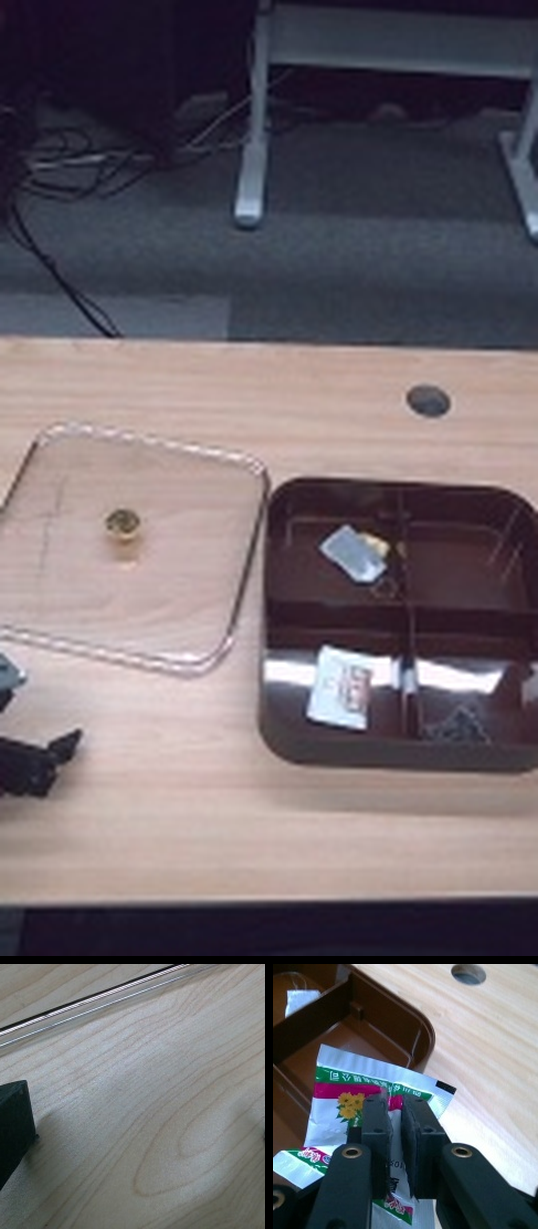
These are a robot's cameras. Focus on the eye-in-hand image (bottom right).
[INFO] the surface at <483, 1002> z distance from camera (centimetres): 33.4
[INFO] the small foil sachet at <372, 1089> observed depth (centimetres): 10.6
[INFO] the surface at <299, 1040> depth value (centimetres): 24.5
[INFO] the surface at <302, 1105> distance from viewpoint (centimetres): 22.2
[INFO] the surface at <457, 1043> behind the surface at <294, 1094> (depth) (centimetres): 8.1
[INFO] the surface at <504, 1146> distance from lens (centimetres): 24.6
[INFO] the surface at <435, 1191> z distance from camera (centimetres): 7.9
